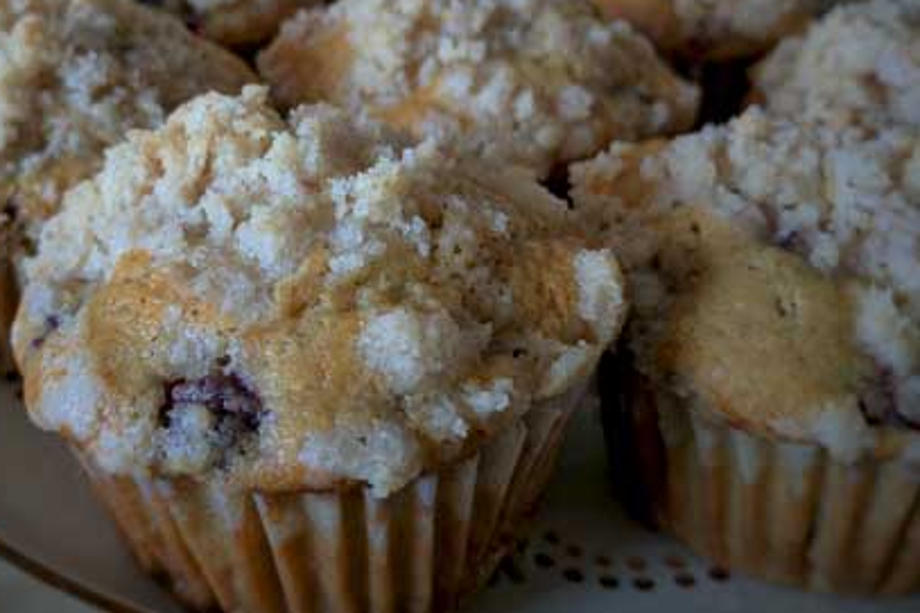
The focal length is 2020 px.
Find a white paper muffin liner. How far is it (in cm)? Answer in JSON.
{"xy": [342, 541], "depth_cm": 25.0}
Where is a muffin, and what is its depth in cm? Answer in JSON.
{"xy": [313, 363], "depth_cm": 24.7}
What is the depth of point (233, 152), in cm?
25.5
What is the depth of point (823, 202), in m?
0.264
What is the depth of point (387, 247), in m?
0.249
